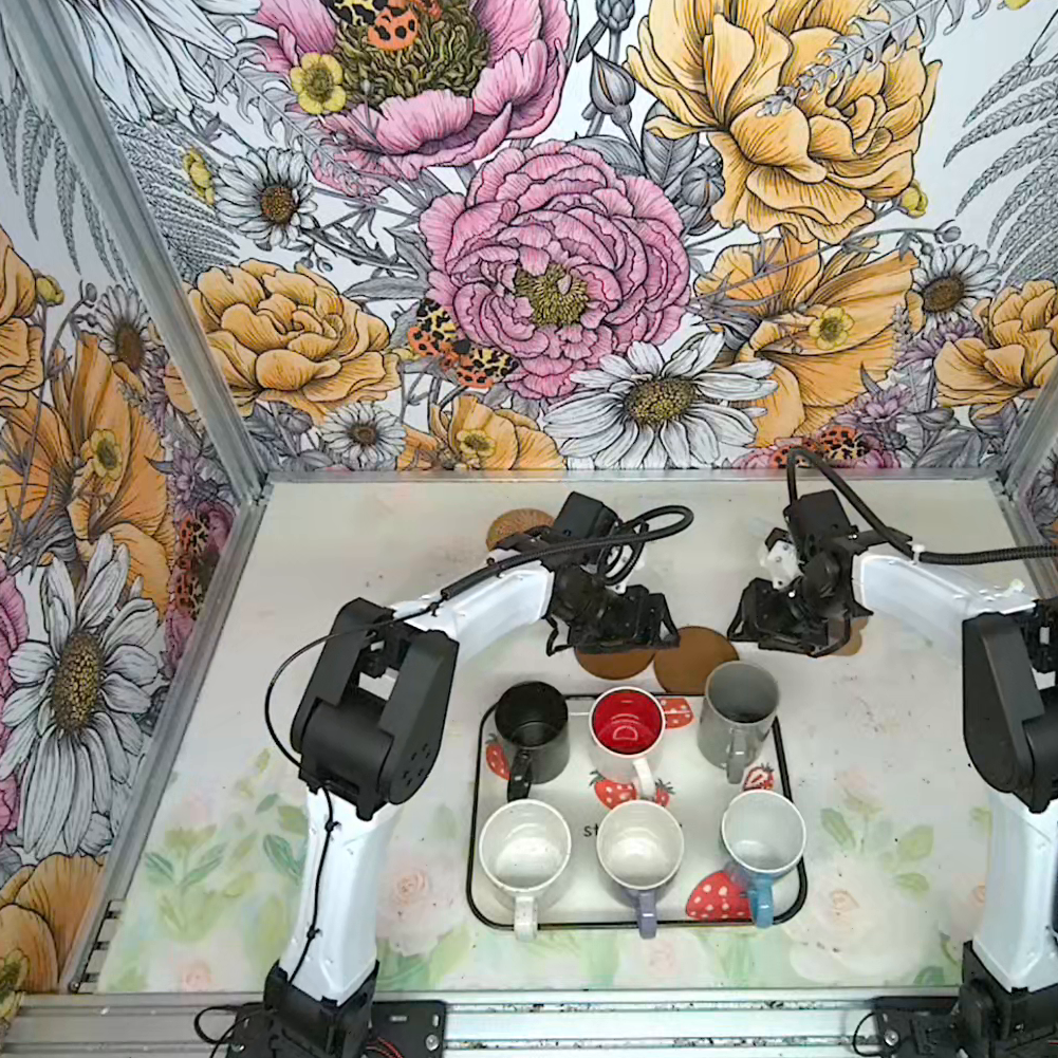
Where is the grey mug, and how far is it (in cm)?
(734, 723), 84.1 cm
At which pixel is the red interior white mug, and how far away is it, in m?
(626, 724), 0.949 m
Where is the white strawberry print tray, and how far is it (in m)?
(695, 790), 0.929 m
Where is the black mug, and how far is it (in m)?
(532, 720), 0.933 m
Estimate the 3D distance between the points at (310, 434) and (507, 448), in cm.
30.3
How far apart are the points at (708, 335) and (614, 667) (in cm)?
46.9
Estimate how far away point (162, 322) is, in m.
1.031
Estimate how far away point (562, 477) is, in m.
1.302
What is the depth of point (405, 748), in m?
0.562
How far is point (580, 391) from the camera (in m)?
1.168
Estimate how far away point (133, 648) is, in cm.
97.3
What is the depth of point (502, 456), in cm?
127.4
